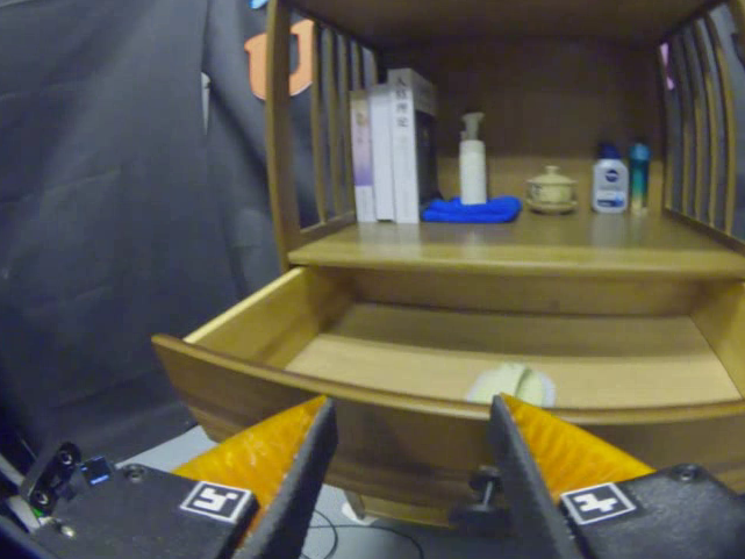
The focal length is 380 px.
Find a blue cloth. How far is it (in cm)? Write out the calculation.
Location: (501, 209)
Endpoints: (423, 212), (519, 208)
Span in pixels = sqrt((519 - 423)^2 + (212 - 208)^2) = 96 px
Physical span: about 14.6 cm
Depth = focal length * physical span / span in pixels = 380 * 14.6 / 96 = 57.8 cm
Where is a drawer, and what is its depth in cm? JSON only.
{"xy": [693, 378], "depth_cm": 28.7}
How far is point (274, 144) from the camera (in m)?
0.376
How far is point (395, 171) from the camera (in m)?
0.550
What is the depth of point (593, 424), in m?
0.141
